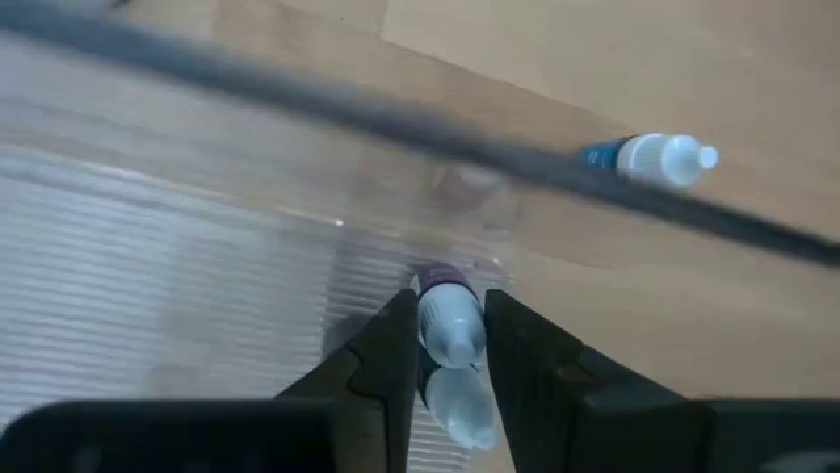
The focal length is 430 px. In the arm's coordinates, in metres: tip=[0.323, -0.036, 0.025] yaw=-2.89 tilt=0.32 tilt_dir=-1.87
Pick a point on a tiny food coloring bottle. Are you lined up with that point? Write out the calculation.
Tiny food coloring bottle: at (450, 319)
Where the gripper would land: (461, 309)
Offset right in the image ~ -0.005 m
Offset up in the image ~ 0.000 m
Image right, in the arm's axes = (cos(yaw), sin(yaw)) = (cos(-2.89), sin(-2.89)) = (-0.969, -0.249)
Image up, in the arm's axes = (-sin(yaw), cos(yaw)) = (0.249, -0.969)
Move = offset right * image right + offset up * image up = -0.005 * (-0.969, -0.249) + 0.000 * (0.249, -0.969) = (0.005, 0.001) m
Target = tip + move = (0.323, -0.036) + (0.005, 0.001) = (0.328, -0.035) m
Length of the move = sqrt(0.005**2 + 0.001**2) = 0.005 m
Lined up (within 0.02 m)? 0.005 < 0.02, so yes
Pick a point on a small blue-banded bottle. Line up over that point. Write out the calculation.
Small blue-banded bottle: at (651, 155)
Where the gripper would land: (461, 309)
Offset right in the image ~ 0.062 m
Offset up in the image ~ 0.042 m
Image right, in the arm's axes = (cos(yaw), sin(yaw)) = (cos(-2.89), sin(-2.89)) = (-0.969, -0.249)
Image up, in the arm's axes = (-sin(yaw), cos(yaw)) = (0.249, -0.969)
Move = offset right * image right + offset up * image up = 0.062 * (-0.969, -0.249) + 0.042 * (0.249, -0.969) = (-0.050, -0.056) m
Target = tip + move = (0.323, -0.036) + (-0.050, -0.056) = (0.273, -0.092) m
Length of the move = sqrt((-0.050)**2 + (-0.056)**2) = 0.075 m
Already lined up (within 0.02 m)? 0.075 >= 0.02, so no
